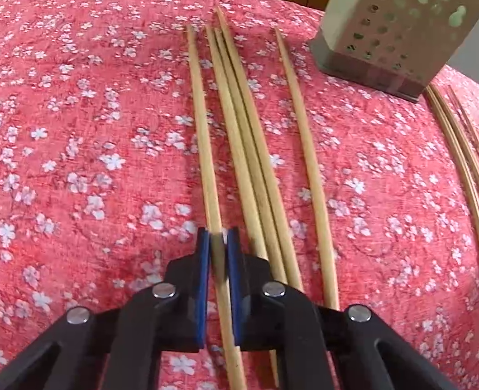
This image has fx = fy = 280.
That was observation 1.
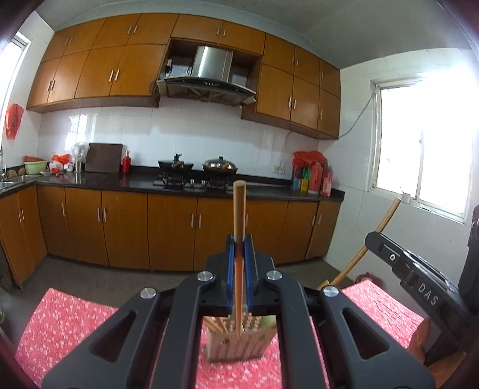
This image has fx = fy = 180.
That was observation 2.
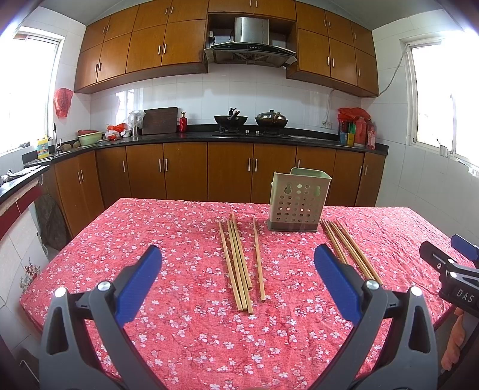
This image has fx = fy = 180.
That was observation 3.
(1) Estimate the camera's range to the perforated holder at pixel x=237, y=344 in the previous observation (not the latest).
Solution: approximately 265 mm
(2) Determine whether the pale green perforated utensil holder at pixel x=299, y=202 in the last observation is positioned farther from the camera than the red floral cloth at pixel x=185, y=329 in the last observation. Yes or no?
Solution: yes
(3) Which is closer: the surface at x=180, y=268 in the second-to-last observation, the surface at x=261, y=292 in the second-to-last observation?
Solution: the surface at x=261, y=292 in the second-to-last observation
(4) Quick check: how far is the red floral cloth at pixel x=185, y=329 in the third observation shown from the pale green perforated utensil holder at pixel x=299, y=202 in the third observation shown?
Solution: approximately 347 mm
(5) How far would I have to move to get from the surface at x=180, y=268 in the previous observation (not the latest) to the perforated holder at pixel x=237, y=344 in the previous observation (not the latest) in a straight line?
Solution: approximately 1337 mm
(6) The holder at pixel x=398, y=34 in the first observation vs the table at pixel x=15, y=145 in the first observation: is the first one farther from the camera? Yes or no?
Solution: yes
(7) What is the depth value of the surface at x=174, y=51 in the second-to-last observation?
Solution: approximately 1382 mm
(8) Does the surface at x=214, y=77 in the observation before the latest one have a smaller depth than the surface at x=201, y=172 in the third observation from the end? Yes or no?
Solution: no
